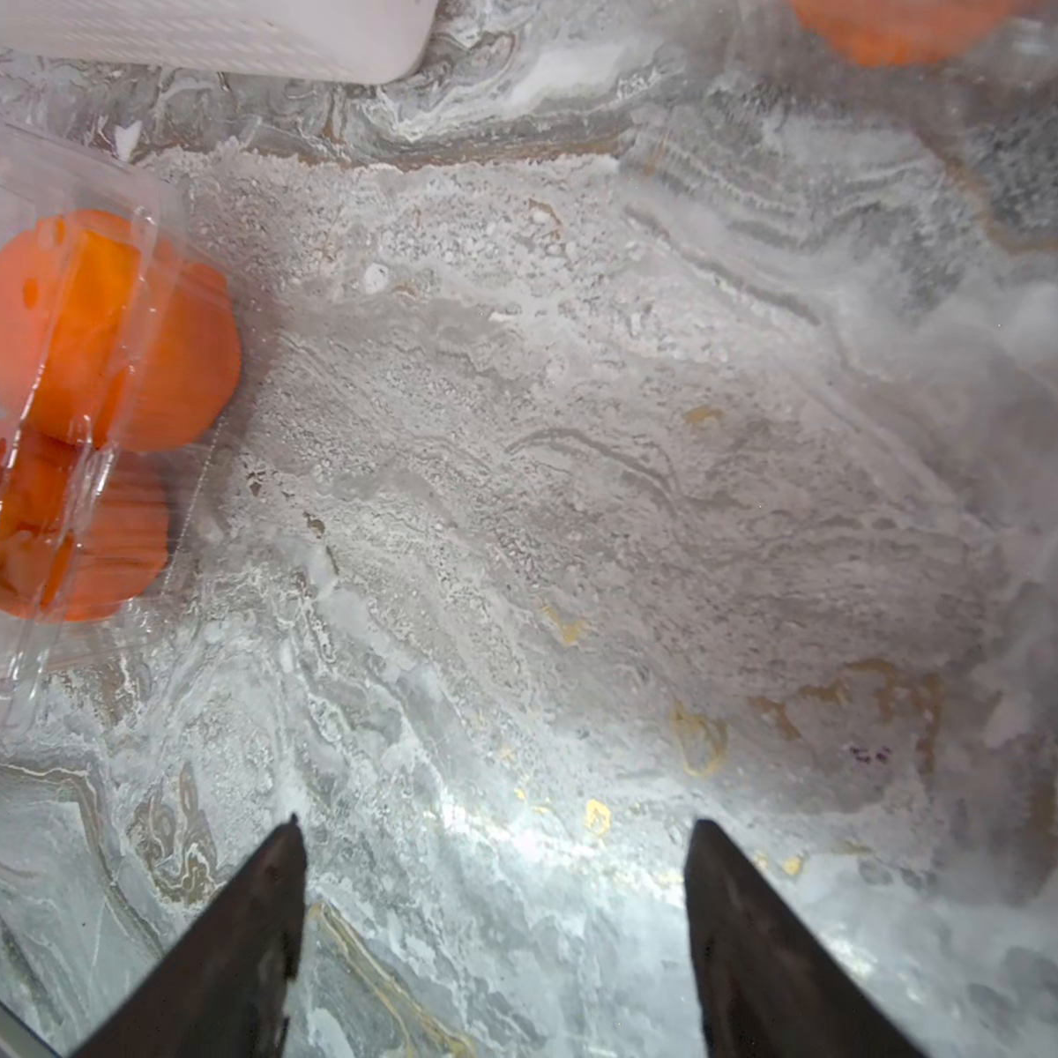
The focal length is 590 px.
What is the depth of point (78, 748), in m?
0.27
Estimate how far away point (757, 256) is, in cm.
14.8
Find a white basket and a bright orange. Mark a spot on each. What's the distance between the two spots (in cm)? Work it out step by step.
White basket: pixel (359, 41), depth ≈ 17.4 cm
Bright orange: pixel (65, 273), depth ≈ 16.9 cm
Gap across the image ≈ 10.5 cm
Depth gap = 17.4 − 16.9 = 0.5 cm
Total distance = √(gap across the image² + depth gap²) = √(10.5² + 0.5²) = 10.5 cm
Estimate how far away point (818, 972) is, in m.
0.07
